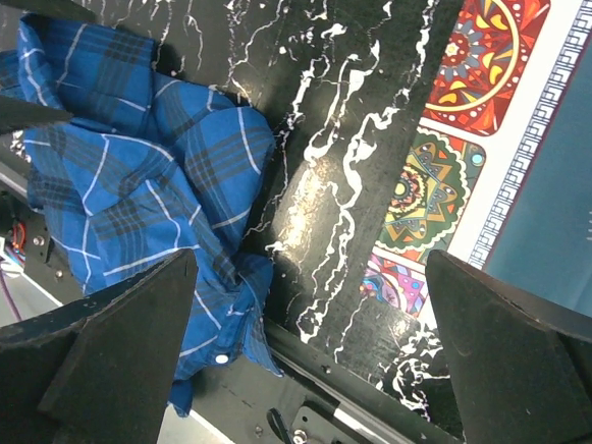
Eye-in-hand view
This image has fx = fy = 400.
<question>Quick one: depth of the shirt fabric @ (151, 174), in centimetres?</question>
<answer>39.0</answer>
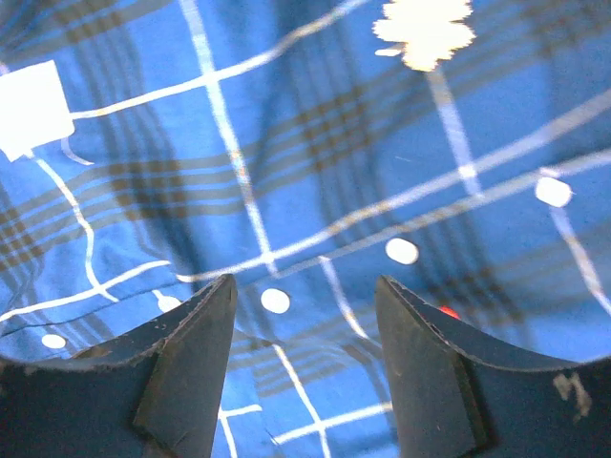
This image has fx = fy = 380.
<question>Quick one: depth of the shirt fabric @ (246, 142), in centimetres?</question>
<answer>20.7</answer>
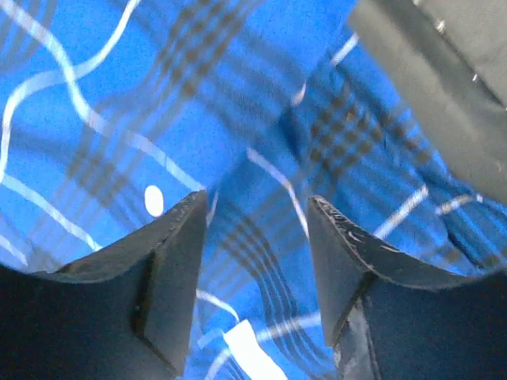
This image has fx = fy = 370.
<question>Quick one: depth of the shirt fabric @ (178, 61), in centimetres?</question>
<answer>18.9</answer>
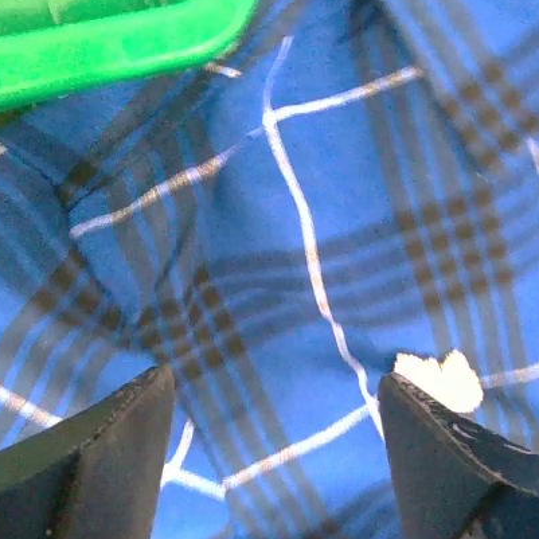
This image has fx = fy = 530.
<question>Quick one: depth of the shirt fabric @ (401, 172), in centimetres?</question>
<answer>19.3</answer>
